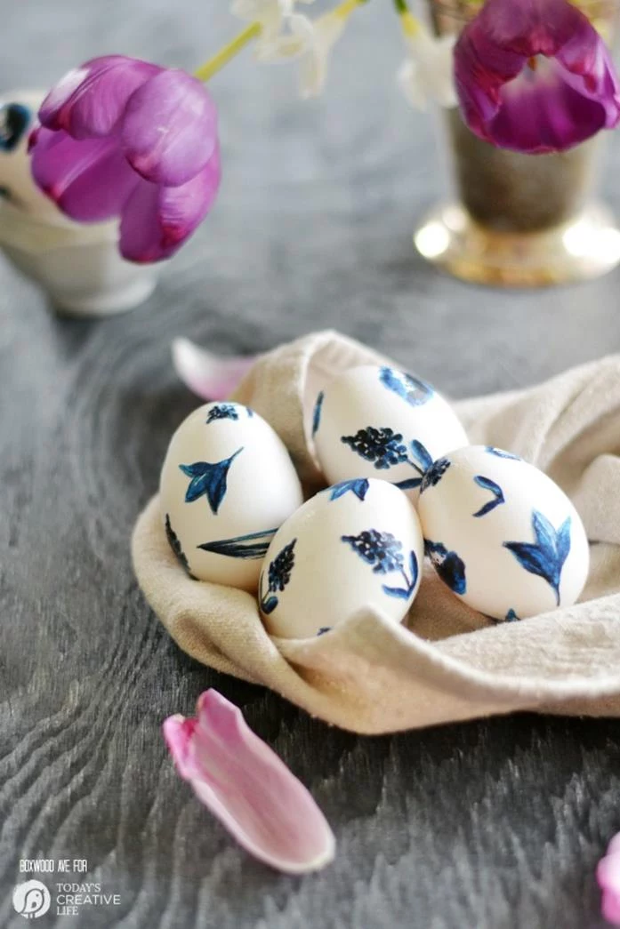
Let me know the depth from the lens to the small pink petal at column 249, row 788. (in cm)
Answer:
approx. 45.4 centimetres
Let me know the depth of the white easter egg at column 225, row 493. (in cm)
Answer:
approx. 49.1 centimetres
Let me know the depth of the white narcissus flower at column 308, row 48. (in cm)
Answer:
approx. 60.8 centimetres
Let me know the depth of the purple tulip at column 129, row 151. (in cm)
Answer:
approx. 53.1 centimetres
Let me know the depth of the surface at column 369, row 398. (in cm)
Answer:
approx. 50.8 centimetres
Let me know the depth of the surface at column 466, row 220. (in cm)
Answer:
approx. 70.7 centimetres
